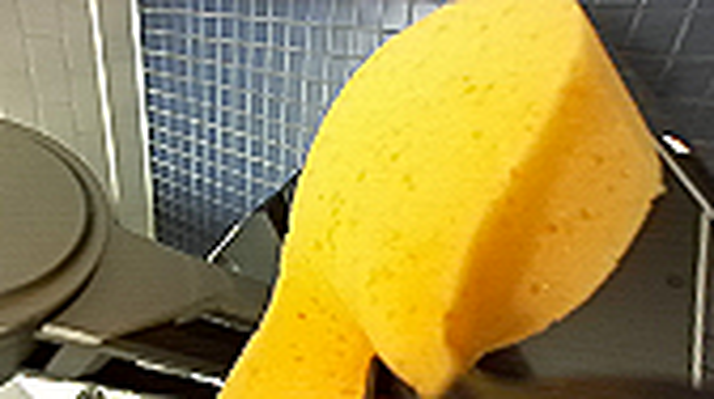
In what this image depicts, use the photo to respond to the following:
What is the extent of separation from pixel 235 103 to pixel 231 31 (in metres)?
0.164

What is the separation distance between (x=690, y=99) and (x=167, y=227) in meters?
1.294

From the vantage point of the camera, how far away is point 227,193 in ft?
3.340

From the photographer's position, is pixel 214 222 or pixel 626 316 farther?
pixel 214 222

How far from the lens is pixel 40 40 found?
872mm

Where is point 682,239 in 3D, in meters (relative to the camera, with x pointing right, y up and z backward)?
(0.249, -0.028, -0.273)

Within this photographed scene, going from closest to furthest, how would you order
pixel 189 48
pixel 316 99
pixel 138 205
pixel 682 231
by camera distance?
pixel 682 231 < pixel 316 99 < pixel 189 48 < pixel 138 205

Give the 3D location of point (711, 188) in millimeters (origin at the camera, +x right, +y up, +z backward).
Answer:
(276, 11, -278)

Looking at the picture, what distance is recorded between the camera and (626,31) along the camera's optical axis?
0.486 m

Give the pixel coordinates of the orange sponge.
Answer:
[456, 201]

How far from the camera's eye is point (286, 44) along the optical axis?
0.790 meters

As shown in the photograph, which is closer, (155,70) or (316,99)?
(316,99)

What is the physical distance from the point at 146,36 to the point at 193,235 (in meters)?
0.588

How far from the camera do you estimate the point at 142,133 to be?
1154 mm

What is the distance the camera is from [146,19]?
1012 millimetres

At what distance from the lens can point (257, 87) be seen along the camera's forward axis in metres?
0.865

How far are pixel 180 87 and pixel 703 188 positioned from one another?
107.3 centimetres

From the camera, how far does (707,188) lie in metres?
0.275
